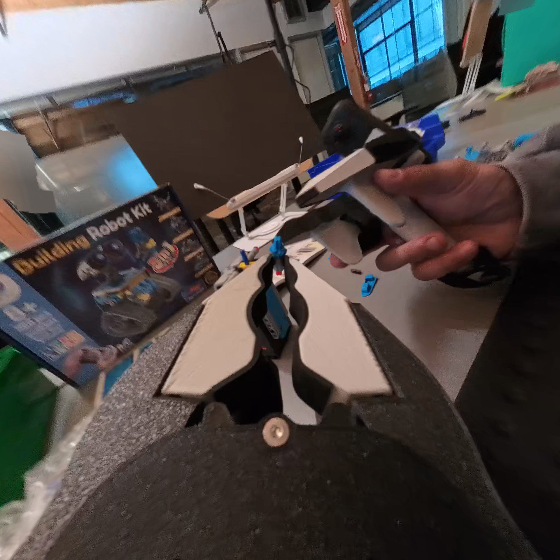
> Report the depth value at the point at (x=312, y=29). Answer in a sentence.
The distance from the camera to the point at (x=312, y=29) is 4.544 m.
> Need to know if the point at (x=95, y=40) is further from the camera than the kit box at (x=100, y=272). True or false?
True.
> The table at (x=424, y=318) — depth? Tell me briefly.
The depth at the table at (x=424, y=318) is 0.235 m.
> Which is the more distant of the point at (x=39, y=361) and the point at (x=444, y=242)? Answer in a sentence.
Seen from the camera, of the point at (x=39, y=361) and the point at (x=444, y=242) the further one is the point at (x=39, y=361).
